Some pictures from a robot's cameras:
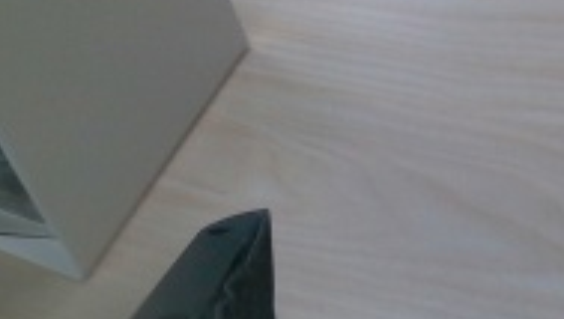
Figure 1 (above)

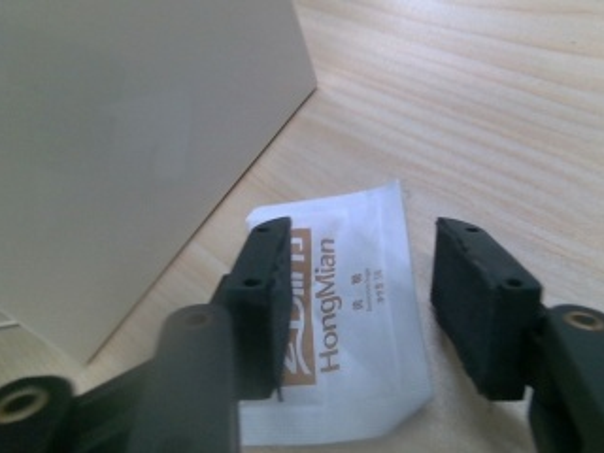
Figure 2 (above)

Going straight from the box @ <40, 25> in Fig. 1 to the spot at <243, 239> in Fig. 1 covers 146 mm.
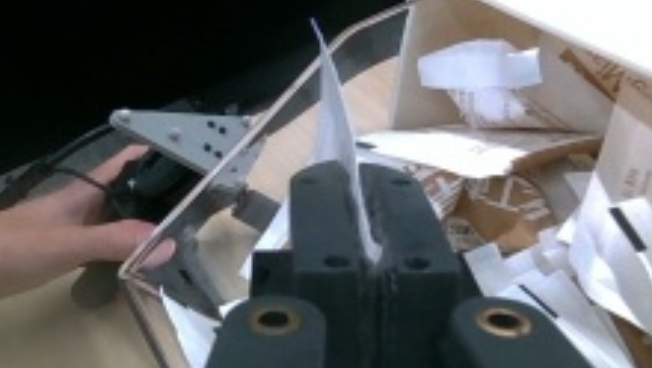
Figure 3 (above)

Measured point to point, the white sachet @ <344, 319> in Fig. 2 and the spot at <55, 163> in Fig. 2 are 80 mm apart.
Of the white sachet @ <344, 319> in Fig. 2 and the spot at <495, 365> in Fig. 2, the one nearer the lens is the spot at <495, 365> in Fig. 2.
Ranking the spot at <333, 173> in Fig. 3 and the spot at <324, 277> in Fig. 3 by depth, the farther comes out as the spot at <333, 173> in Fig. 3.
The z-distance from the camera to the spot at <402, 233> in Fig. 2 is 123 mm.
